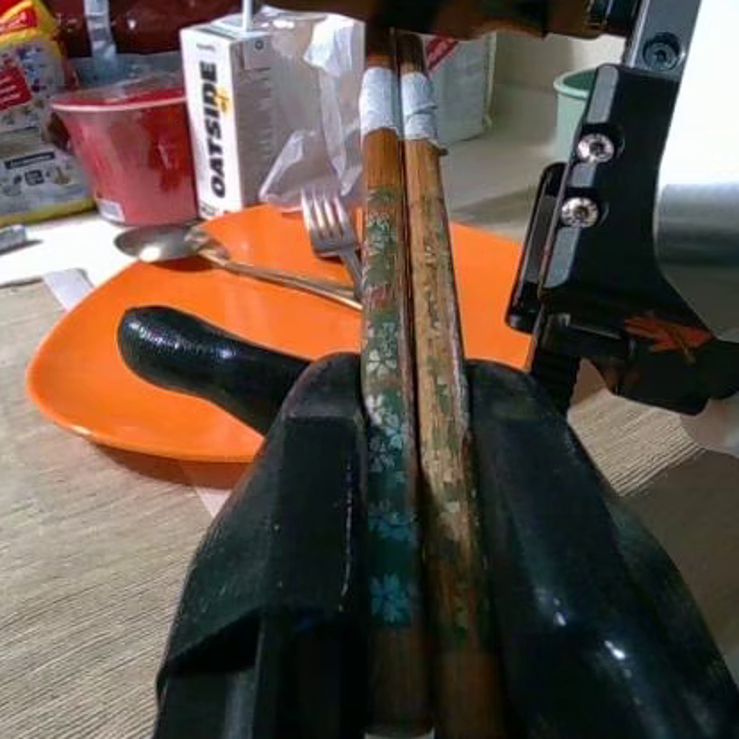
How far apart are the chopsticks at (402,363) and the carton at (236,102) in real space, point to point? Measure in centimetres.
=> 36.6 centimetres or so.
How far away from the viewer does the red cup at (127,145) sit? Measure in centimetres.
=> Somewhere near 45.9 centimetres.
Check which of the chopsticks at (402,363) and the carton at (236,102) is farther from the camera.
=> The carton, by depth.
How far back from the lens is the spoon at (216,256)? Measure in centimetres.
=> The spoon at (216,256) sits about 39.6 centimetres away.
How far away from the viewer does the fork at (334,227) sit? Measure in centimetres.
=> Somewhere near 41.6 centimetres.
